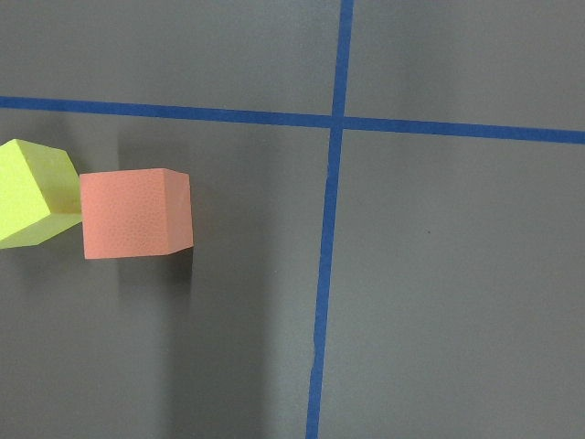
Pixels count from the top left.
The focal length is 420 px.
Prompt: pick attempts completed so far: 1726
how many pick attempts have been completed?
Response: 1726 pick attempts have been completed so far.

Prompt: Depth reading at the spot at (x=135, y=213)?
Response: 293 mm

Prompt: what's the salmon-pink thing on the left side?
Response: it's a block shaped like a cube.

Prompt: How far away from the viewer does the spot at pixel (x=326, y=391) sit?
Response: 353 mm

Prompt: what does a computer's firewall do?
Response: blocks unwanted network traffic

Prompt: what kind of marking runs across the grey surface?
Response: blue lines that cross

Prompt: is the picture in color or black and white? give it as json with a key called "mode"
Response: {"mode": "color"}

